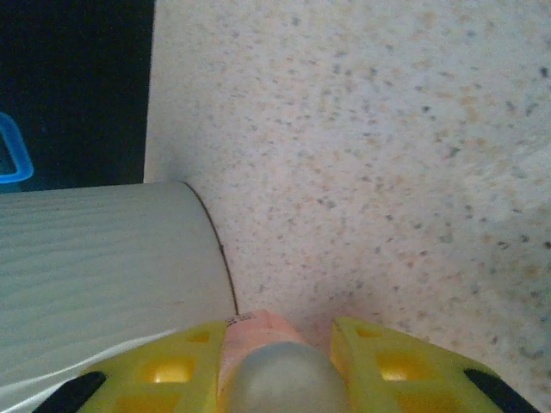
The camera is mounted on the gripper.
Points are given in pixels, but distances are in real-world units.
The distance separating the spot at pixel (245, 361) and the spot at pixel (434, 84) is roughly 89 millimetres.
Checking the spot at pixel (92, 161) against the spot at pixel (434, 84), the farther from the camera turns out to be the spot at pixel (92, 161).
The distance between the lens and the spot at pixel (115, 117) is 417 millimetres.
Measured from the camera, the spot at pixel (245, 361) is 69 millimetres away.
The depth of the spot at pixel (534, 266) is 83 millimetres.
